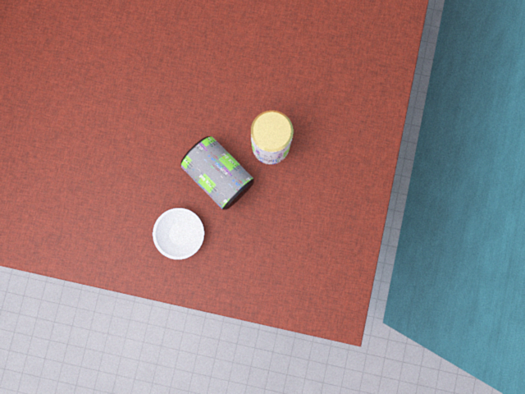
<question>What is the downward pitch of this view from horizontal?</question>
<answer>84°</answer>
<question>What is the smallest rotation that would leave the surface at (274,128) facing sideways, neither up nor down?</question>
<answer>90°</answer>
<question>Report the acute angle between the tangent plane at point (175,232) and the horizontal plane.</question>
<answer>0°</answer>
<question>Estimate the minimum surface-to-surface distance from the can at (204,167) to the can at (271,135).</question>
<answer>1.3 in</answer>
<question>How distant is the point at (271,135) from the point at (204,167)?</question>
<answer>4.9 in</answer>
